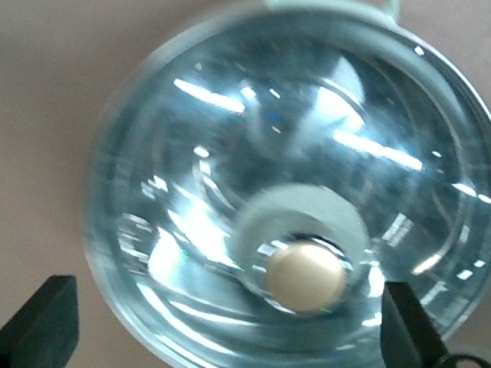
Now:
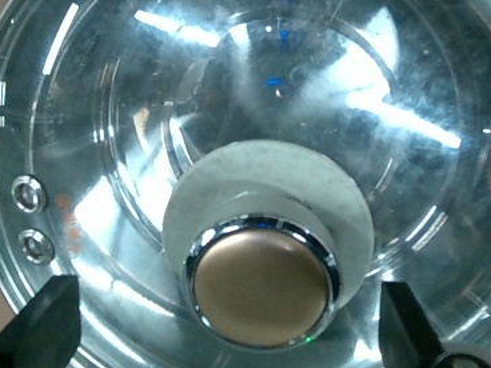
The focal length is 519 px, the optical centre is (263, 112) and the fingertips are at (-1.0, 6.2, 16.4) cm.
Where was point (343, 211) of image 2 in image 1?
[347, 227]
